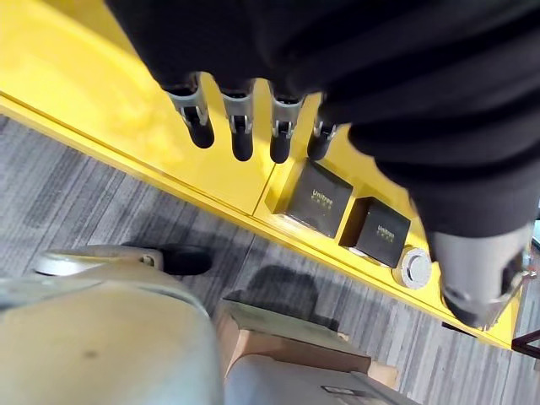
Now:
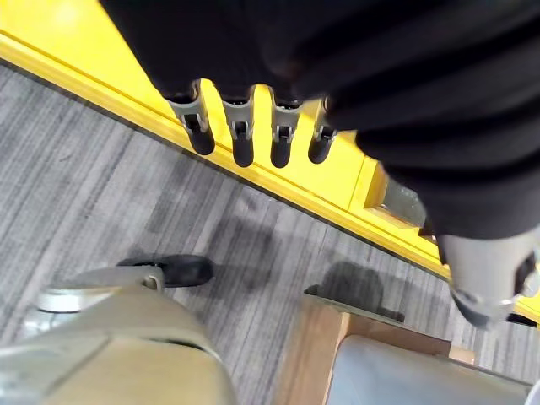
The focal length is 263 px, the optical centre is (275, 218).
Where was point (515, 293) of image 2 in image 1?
on the gripper
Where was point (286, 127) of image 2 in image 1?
on the gripper
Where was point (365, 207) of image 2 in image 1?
[275, 212]
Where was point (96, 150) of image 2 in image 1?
out of view
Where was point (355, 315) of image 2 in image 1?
[256, 332]
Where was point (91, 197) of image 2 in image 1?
out of view
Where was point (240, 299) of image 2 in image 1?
hidden
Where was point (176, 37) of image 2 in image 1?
on the gripper
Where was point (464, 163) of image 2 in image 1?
on the gripper
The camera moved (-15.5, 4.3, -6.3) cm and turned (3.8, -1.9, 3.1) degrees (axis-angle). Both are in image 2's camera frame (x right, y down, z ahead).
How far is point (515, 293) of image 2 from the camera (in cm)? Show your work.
Match in image 1: it moves with the camera, so can't triangulate
Depth ≈ 8.0 cm
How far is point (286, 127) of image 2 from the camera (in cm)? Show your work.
Match in image 1: it moves with the camera, so can't triangulate
Depth ≈ 15.5 cm
